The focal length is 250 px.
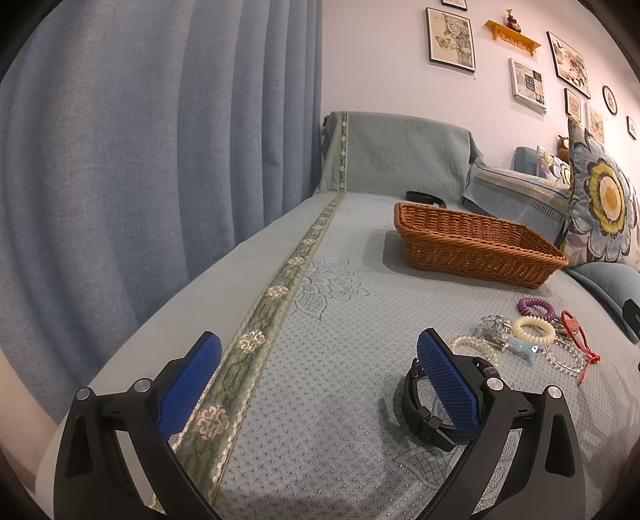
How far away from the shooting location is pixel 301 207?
0.836 m

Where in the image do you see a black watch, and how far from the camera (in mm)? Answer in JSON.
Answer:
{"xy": [424, 412], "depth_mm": 120}

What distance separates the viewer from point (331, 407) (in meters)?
0.145

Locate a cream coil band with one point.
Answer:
(534,335)

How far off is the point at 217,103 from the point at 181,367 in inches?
20.01

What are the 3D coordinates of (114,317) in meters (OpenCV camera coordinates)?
(-0.271, 0.069, 0.235)

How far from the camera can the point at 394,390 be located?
156mm

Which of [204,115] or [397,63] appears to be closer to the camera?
[204,115]

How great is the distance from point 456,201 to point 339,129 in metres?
0.712

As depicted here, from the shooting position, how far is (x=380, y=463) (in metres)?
0.105

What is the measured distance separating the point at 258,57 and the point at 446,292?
2.318 ft

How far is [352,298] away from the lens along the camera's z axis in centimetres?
26.7

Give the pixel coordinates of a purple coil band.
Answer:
(536,307)

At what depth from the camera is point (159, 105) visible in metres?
0.266

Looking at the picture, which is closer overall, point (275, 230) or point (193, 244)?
point (193, 244)

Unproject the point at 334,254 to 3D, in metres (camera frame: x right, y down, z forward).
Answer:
(0.024, -0.016, 0.383)

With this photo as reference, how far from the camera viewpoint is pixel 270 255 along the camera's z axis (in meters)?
0.389

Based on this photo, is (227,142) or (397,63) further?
(397,63)

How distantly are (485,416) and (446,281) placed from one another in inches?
10.93

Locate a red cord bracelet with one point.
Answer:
[576,332]

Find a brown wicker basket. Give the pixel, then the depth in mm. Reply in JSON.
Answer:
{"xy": [476, 248], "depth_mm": 258}

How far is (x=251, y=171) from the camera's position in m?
0.613
